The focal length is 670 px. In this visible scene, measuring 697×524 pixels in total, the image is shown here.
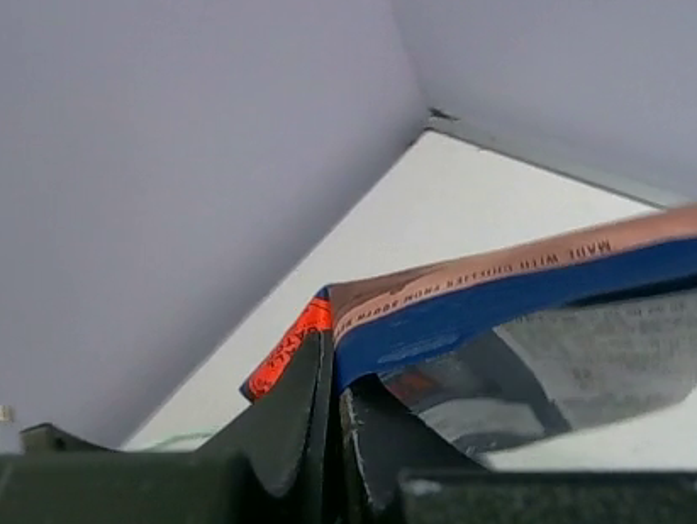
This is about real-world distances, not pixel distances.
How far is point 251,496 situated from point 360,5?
0.82 meters

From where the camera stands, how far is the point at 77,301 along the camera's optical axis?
2.312 feet

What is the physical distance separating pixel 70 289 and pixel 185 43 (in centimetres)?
28.1

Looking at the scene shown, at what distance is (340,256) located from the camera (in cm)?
82.5

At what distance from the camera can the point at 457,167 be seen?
2.770ft

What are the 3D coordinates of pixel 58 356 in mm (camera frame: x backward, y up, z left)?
(-716, -103, 314)

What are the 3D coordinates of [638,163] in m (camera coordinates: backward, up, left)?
(-0.731, 0.108, -0.318)

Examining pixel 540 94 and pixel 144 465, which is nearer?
pixel 144 465

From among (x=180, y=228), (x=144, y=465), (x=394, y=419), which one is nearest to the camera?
(x=144, y=465)

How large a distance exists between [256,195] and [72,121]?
0.808 ft

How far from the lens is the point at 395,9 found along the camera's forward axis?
831mm

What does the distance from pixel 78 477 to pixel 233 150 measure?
750mm

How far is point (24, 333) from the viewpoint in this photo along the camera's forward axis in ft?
2.23

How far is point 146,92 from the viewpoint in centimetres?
66.2

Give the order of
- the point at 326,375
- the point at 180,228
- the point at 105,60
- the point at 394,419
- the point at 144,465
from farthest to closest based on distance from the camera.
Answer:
the point at 180,228
the point at 105,60
the point at 326,375
the point at 394,419
the point at 144,465

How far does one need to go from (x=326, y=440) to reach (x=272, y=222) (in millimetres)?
762

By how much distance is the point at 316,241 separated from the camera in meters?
0.87

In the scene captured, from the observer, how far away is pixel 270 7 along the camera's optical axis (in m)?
0.72

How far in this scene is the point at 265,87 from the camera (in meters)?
0.76

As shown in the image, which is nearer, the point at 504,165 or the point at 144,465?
the point at 144,465

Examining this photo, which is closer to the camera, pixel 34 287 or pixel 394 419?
pixel 394 419

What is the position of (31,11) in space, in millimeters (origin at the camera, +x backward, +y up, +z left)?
(-561, 216, 273)

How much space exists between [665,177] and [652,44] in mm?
166
